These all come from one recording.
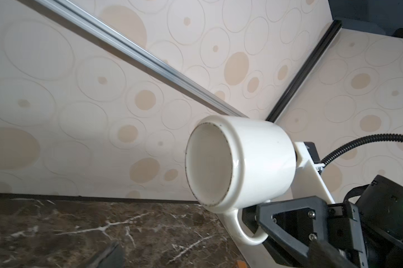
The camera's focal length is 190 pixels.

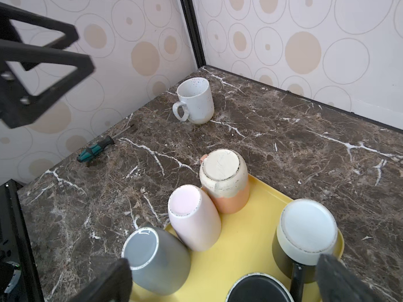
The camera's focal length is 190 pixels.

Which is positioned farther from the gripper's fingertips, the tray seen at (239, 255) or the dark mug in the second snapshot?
The tray.
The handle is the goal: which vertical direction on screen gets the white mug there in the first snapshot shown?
Down.
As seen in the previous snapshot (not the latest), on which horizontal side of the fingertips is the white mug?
Right.
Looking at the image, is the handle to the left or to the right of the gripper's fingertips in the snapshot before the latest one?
Right.
